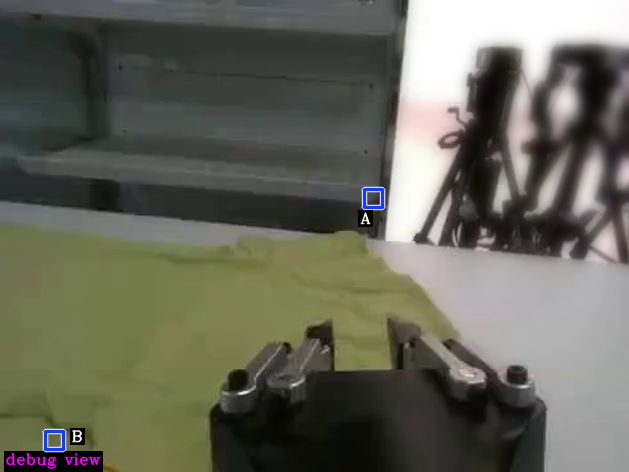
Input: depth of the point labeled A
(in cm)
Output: Around 96.3 cm
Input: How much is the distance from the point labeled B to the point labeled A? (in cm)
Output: Around 80.6 cm
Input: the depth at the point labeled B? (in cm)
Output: Around 23.2 cm
